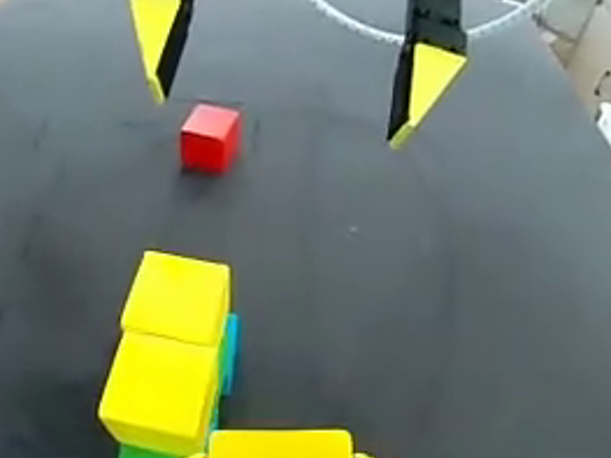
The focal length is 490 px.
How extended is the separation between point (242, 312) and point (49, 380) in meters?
0.11

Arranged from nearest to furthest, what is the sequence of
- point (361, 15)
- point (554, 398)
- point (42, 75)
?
point (554, 398) → point (42, 75) → point (361, 15)

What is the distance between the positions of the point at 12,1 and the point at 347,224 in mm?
497

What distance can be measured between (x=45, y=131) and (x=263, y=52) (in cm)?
20.4

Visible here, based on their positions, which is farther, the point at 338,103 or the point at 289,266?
the point at 338,103

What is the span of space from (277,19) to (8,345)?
394 mm

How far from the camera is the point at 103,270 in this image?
0.853 ft

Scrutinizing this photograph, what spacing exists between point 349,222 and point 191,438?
200mm

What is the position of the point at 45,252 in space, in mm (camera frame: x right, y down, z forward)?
(-154, 11, 262)

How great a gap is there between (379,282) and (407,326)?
0.104 ft

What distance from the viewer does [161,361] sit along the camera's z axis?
5.62 inches

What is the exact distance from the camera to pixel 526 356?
26.2cm

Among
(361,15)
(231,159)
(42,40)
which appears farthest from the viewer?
(361,15)

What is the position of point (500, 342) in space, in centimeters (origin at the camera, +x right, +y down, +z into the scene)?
(11.6, 6.5, 26.7)

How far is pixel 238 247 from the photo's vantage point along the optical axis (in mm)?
283

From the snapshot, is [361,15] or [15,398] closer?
[15,398]

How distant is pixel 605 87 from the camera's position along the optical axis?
64.78 inches

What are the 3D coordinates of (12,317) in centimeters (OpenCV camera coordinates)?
(-16.1, 4.6, 23.2)

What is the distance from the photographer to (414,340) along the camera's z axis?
26.0 centimetres

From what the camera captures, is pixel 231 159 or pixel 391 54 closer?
pixel 231 159

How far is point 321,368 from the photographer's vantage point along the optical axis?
9.53 inches

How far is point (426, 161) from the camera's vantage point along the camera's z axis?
14.07 inches

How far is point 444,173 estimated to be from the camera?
1.155 feet
